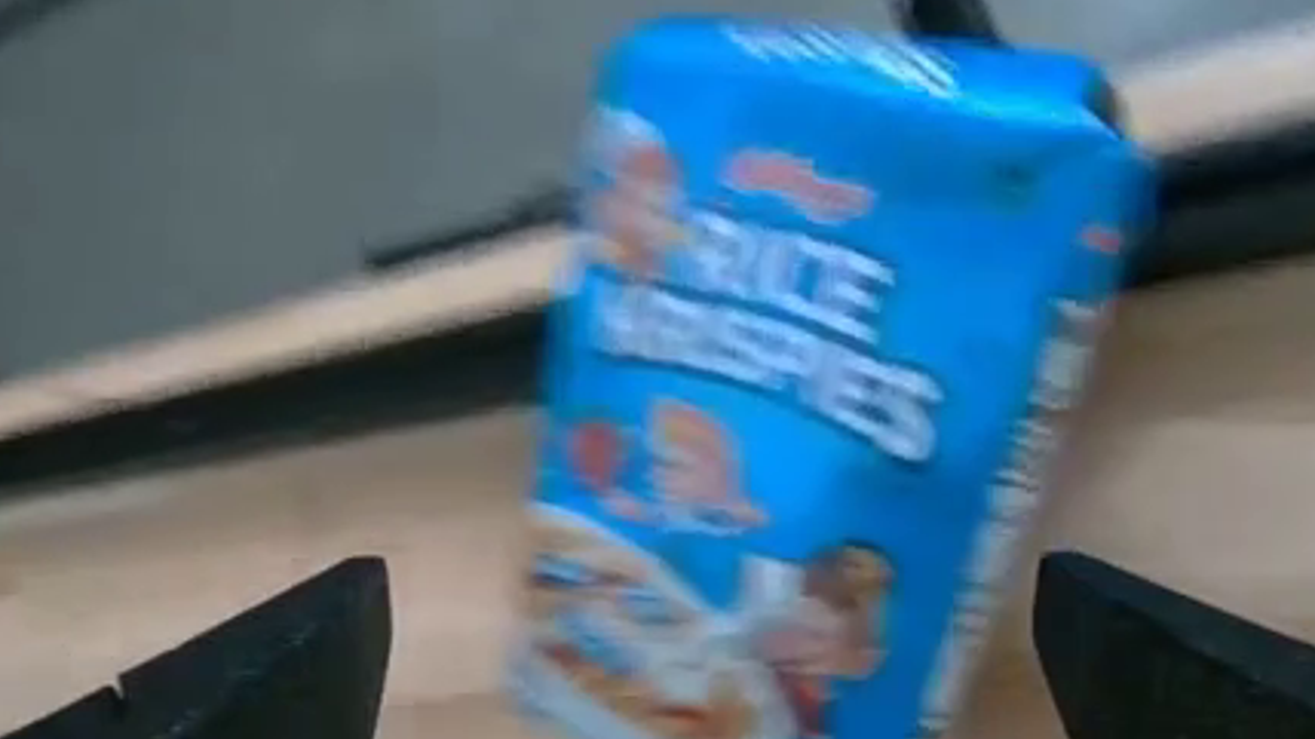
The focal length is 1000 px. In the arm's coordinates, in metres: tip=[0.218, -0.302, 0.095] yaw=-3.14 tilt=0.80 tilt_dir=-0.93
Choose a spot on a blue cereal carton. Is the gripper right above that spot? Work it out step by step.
Blue cereal carton: pixel (810, 455)
Going straight down, the gripper lands at: (860, 619)
Gap right in the image ≈ -0.004 m
Gap up in the image ≈ 0.023 m
Image right, in the arm's axes = (cos(yaw), sin(yaw)) = (cos(-3.14), sin(-3.14)) = (-1.000, -0.002)
Image up, in the arm's axes = (-sin(yaw), cos(yaw)) = (0.002, -1.000)
Move = gap right × image right + gap up × image up = -0.004 × (-1.000, -0.002) + 0.023 × (0.002, -1.000) = (0.004, -0.023) m
New position = tip + move = (0.218, -0.302) + (0.004, -0.023) = (0.222, -0.325) m
Length of the move = √(0.004² + (-0.023)²) = 0.023 m
Lined up (within 0.02 m)? 0.023 ≥ 0.02, so no
